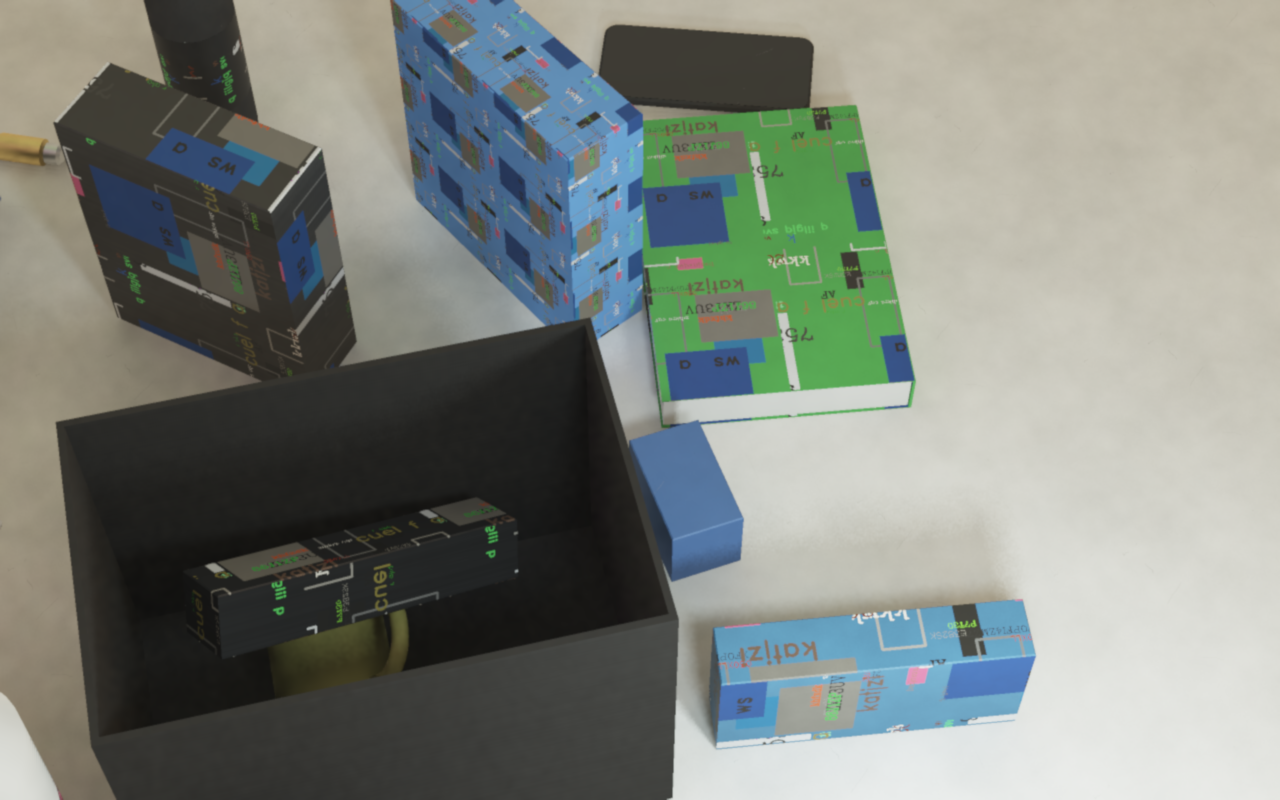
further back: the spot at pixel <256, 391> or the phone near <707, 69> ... the phone near <707, 69>
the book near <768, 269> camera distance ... 1.47 m
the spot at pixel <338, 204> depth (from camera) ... 1.54 m
